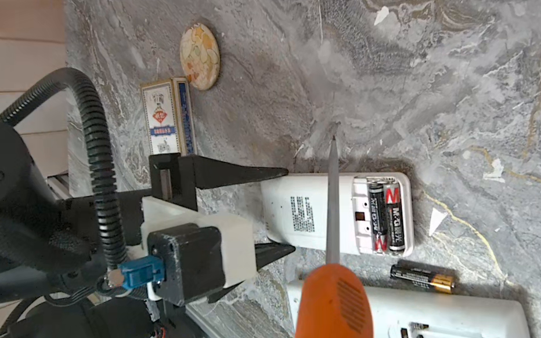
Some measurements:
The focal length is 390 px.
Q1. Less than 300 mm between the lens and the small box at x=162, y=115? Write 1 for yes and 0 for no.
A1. 0

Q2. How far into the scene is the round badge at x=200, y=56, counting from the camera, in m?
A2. about 0.373 m

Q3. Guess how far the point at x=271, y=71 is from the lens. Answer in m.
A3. about 0.325 m

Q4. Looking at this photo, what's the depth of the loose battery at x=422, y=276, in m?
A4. about 0.250 m

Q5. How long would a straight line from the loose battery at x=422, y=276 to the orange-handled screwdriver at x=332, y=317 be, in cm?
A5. about 18.4 cm

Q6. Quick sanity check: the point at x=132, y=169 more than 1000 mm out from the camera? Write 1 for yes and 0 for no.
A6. 0

